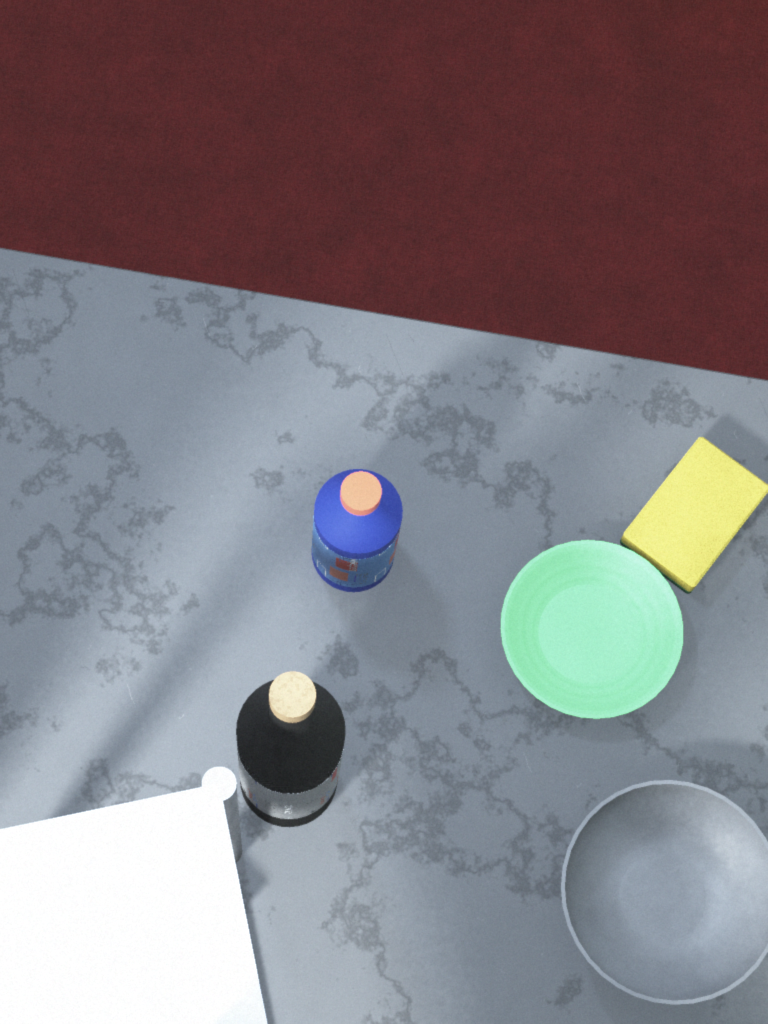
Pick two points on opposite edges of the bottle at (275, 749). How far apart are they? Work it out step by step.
Actual size: about 7.2 cm
Edges: (237, 749), (342, 749)
Size in pixels = 342 - 237 = 105 px
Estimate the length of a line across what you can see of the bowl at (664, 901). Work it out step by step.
Actual size: about 16.6 cm
Edges: (664, 780), (664, 1003)
Size in pixels = 1003 - 780 = 223 px
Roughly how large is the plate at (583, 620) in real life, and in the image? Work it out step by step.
Actual size: about 14.4 cm
Edges: (527, 564), (656, 693)
Size in pixels = sqrt((656 - 527)^2 + (693 - 564)^2) = 182 px
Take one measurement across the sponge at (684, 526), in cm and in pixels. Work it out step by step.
Actual size: about 11.1 cm
Edges: (654, 566), (734, 461)
Size in pixels = sqrt((734 - 654)^2 + (566 - 461)^2) = 132 px
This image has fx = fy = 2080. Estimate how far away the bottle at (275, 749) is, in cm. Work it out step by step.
Depth = focal length * actual size / size in pixels = 2080 * 7.2 / 105 = 142.6 cm
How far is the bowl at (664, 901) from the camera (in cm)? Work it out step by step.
Depth = focal length * actual size / size in pixels = 2080 * 16.6 / 223 = 154.8 cm
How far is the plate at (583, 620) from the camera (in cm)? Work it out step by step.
Depth = focal length * actual size / size in pixels = 2080 * 14.4 / 182 = 164.6 cm
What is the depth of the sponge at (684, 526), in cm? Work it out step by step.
Depth = focal length * actual size / size in pixels = 2080 * 11.1 / 132 = 174.9 cm
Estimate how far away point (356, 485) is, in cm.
153.0
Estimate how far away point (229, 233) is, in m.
2.732
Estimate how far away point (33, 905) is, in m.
1.295
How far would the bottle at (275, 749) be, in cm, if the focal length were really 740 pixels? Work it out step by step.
Depth = focal length * actual size / size in pixels = 740 * 7.2 / 105 = 50.7 cm
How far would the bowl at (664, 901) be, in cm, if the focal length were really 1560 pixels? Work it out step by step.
Depth = focal length * actual size / size in pixels = 1560 * 16.6 / 223 = 116.1 cm
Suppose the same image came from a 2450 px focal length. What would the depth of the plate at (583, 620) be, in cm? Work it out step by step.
Depth = focal length * actual size / size in pixels = 2450 * 14.4 / 182 = 193.8 cm
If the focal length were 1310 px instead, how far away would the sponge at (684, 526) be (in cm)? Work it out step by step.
Depth = focal length * actual size / size in pixels = 1310 * 11.1 / 132 = 110.2 cm
